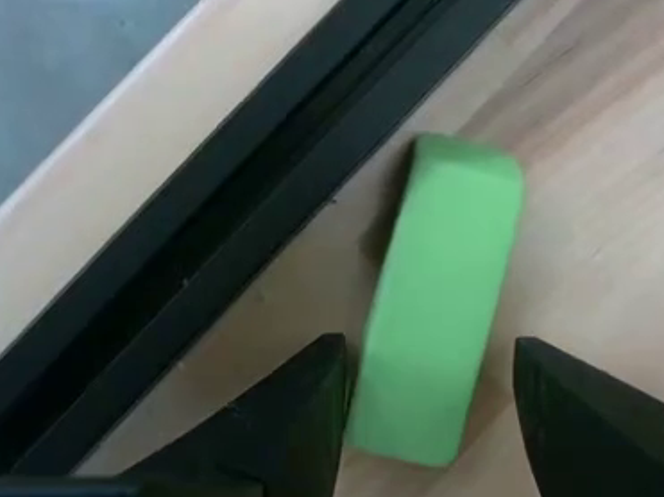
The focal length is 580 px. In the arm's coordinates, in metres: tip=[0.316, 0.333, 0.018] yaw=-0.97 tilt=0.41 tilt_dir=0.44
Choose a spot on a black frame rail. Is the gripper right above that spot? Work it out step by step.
Black frame rail: pixel (249, 219)
Spot straight below the gripper: (430, 358)
Error right in the image ≈ -0.033 m
Error up in the image ≈ 0.025 m
Image right, in the arm's axes = (cos(yaw), sin(yaw)) = (cos(-0.97), sin(-0.97)) = (0.565, -0.825)
Image up, in the arm's axes = (-sin(yaw), cos(yaw)) = (0.825, 0.565)
Move = error right * image right + error up * image up = -0.033 * (0.565, -0.825) + 0.025 * (0.825, 0.565) = (0.002, 0.041) m
Goal = tip + move = (0.316, 0.333) + (0.002, 0.041) = (0.318, 0.374) m
Distance to move = sqrt(0.002^2 + 0.041^2) = 0.041 m
Lined up (within 0.02 m)? 0.041 >= 0.02, so no
